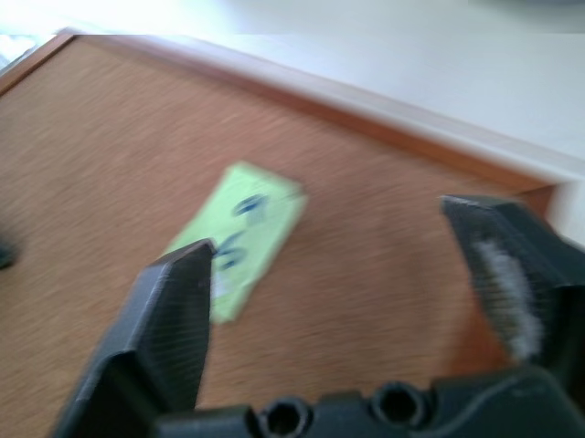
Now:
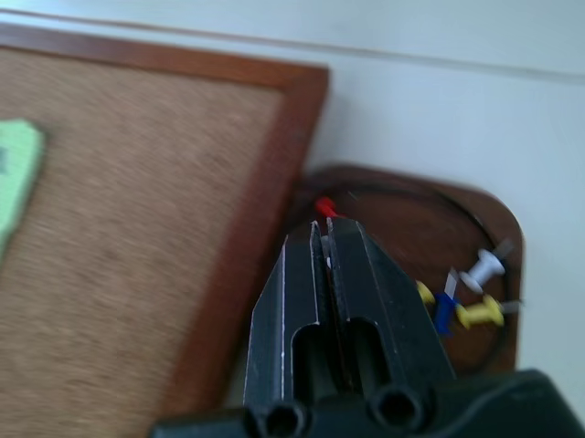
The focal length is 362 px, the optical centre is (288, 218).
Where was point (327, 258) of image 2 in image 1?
on the gripper
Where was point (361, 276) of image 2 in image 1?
on the gripper
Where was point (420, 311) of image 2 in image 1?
on the gripper
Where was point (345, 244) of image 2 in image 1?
on the gripper
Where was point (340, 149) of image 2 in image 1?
hidden
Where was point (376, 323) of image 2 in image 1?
on the gripper
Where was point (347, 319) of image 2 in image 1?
on the gripper
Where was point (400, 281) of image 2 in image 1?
on the gripper
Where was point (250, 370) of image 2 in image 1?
on the gripper
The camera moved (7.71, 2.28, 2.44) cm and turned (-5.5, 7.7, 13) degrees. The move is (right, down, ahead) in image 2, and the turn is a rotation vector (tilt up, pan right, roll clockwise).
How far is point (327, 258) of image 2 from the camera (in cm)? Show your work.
In image 1: it moves with the camera, so can't triangulate
Estimated depth ≈ 7.9 cm
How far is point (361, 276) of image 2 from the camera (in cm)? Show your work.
In image 1: it moves with the camera, so can't triangulate
Estimated depth ≈ 6.9 cm
